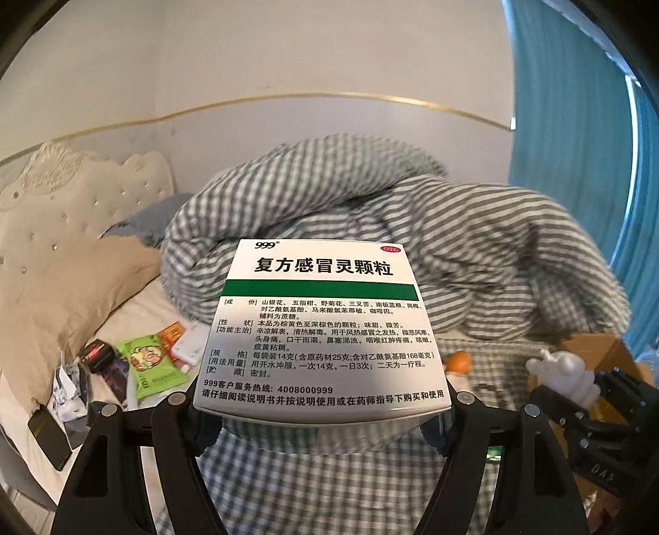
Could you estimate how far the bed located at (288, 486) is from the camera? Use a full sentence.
The camera's distance to the bed located at (288, 486) comes out to 261 mm.
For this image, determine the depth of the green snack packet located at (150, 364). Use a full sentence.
From the viewpoint of this photo, the green snack packet located at (150, 364) is 365 mm away.
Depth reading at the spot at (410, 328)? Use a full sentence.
The depth at the spot at (410, 328) is 88 mm.
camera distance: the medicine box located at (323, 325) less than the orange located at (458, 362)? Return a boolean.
True
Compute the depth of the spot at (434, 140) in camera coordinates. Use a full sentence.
The distance between the lens and the spot at (434, 140) is 1028 mm.
